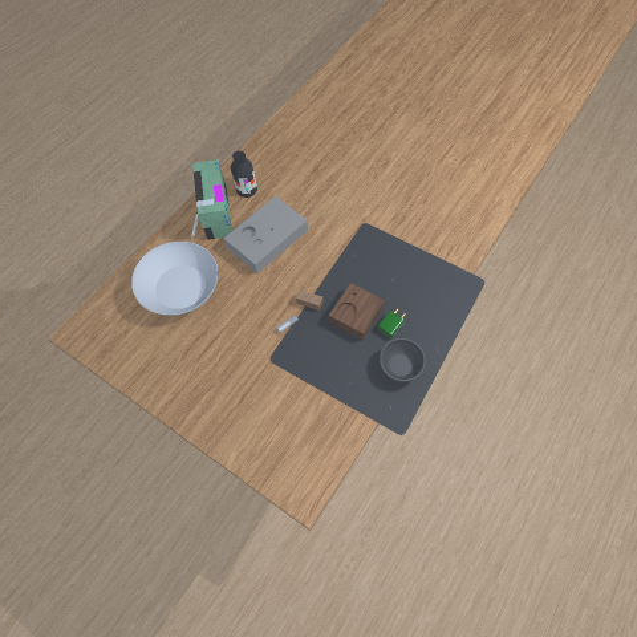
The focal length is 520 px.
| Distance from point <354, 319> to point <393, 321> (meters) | 0.086m |
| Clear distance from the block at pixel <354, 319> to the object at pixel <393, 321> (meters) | 0.014m |
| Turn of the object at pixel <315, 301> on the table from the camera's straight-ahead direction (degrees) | 65° |
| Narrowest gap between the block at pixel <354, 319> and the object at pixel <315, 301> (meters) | 0.033m |
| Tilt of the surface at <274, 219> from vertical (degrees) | 90° |
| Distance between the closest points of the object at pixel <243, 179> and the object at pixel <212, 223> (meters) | 0.023m |
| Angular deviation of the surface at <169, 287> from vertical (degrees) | 90° |
